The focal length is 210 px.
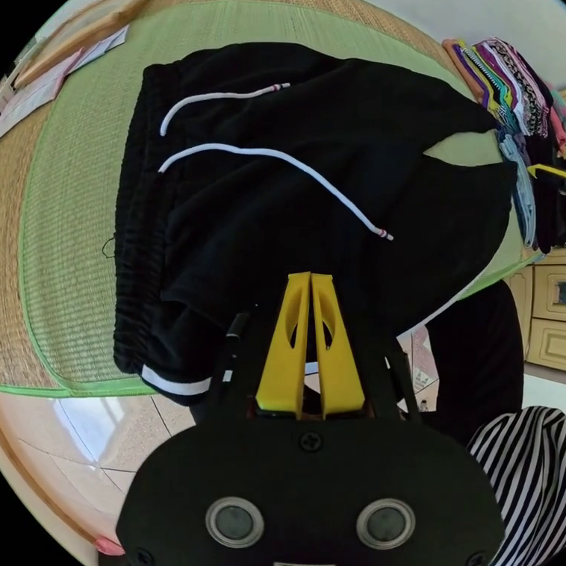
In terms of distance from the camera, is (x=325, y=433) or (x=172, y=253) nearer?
(x=325, y=433)

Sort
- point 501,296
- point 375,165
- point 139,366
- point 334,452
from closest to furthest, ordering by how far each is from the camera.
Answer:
point 334,452, point 139,366, point 375,165, point 501,296

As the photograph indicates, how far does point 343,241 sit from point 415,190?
0.177 m

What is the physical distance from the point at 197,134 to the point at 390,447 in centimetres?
30.8

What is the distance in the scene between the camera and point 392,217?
27.6 cm

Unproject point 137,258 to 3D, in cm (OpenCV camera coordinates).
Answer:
(-15.5, -2.5, 19.5)

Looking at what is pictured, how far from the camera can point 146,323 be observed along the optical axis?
7.93 inches

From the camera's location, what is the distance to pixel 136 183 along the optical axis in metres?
0.194

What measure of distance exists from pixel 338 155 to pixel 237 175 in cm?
14.1

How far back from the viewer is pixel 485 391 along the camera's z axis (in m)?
0.291

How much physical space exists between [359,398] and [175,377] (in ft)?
0.638

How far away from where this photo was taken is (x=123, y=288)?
0.626 feet

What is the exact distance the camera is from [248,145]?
22.7cm

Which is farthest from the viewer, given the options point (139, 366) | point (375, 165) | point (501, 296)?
point (501, 296)

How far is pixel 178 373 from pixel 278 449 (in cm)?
18.5

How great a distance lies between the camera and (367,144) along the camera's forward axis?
0.259 meters

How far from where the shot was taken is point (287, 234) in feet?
0.780

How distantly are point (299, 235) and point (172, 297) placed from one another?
0.515 ft

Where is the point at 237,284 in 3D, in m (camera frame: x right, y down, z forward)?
(-0.049, 0.002, 0.227)

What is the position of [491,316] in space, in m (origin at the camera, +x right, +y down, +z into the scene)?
(0.531, 0.087, 0.364)

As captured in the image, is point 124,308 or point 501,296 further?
point 501,296

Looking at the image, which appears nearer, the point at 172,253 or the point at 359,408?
the point at 359,408

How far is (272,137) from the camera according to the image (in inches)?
9.22
